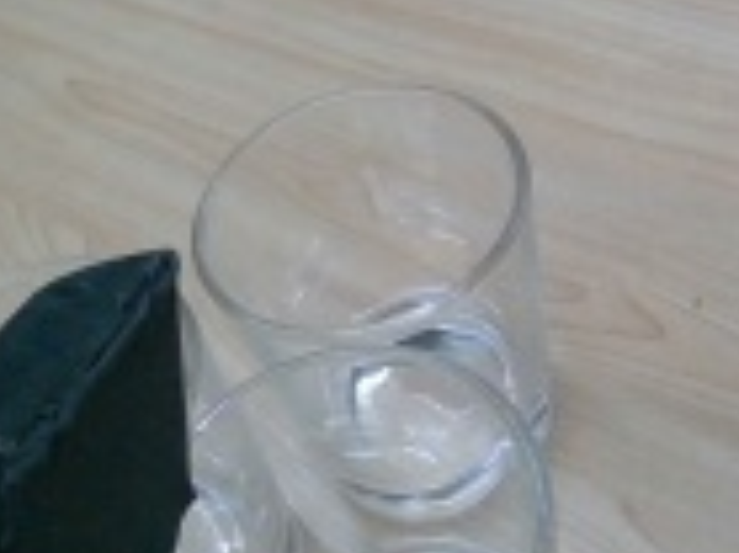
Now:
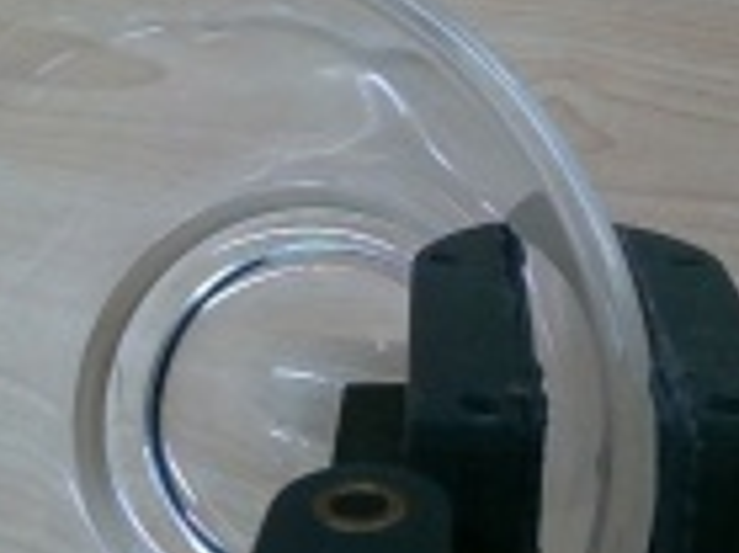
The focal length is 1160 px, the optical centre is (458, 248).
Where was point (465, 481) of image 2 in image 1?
on the gripper
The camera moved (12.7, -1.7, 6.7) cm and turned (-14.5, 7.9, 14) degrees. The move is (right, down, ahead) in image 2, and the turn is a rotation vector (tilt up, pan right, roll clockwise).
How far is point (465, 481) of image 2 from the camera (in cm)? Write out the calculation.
Same point in image 1: it moves with the camera, so can't triangulate
Depth by eye ≈ 8.0 cm
